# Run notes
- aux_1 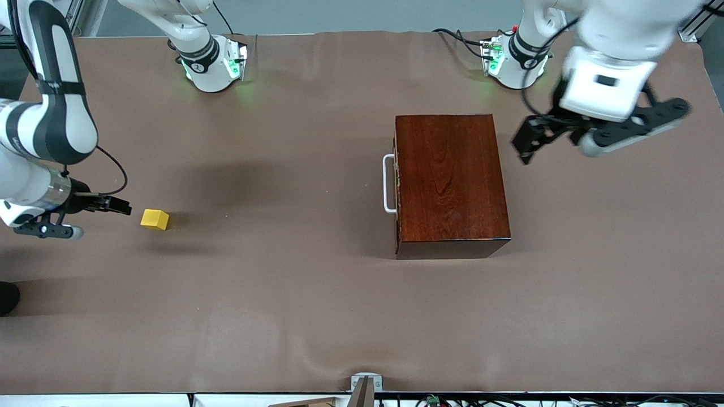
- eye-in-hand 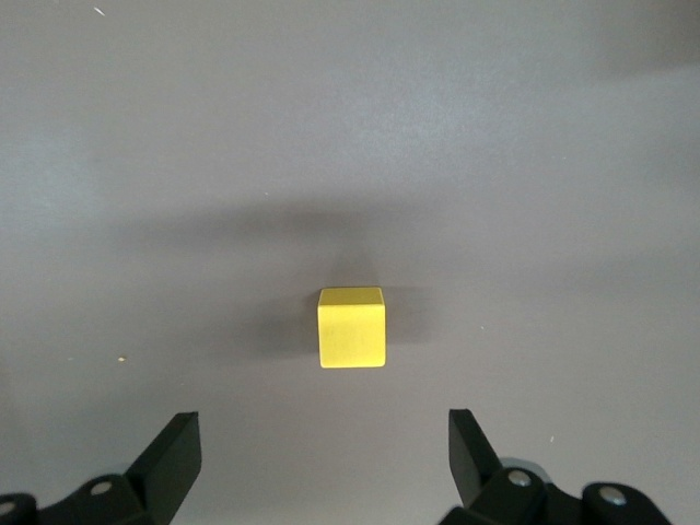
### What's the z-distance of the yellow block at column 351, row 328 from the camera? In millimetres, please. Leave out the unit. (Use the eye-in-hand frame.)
305

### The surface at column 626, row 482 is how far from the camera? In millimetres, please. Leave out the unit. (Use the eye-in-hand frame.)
387

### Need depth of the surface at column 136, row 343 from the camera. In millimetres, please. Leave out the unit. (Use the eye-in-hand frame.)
362

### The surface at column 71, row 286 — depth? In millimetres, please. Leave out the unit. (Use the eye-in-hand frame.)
351

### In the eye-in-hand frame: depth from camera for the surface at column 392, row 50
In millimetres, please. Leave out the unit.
309

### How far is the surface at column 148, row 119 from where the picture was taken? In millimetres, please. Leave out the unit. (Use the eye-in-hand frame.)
321

